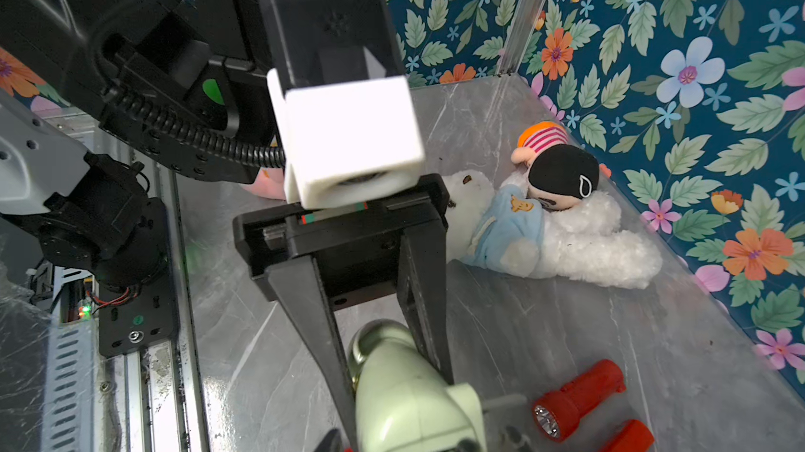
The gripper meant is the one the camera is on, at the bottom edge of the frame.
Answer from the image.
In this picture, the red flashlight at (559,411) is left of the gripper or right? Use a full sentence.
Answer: Measured against the claw, the red flashlight at (559,411) lies right.
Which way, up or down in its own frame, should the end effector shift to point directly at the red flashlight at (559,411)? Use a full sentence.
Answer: For pointing at the red flashlight at (559,411), the required vertical shift in the gripper's frame is down.
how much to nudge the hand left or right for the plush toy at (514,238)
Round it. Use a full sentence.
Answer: The sideways correction needed to align the end effector with the plush toy at (514,238) is 11 centimeters right.
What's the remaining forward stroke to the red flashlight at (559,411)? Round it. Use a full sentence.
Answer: Counting only the direction the gripper points, the red flashlight at (559,411) is ahead of the jaw tips by 19 centimeters.
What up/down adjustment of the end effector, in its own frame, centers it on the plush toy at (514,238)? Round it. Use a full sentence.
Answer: The TCP, moving up or down in gripper coordinates to center on the plush toy at (514,238), needs to go 6 centimeters down.
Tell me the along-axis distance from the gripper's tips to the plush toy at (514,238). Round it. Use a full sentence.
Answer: The approach-axis offset between the TCP and the plush toy at (514,238) is 28 centimeters.
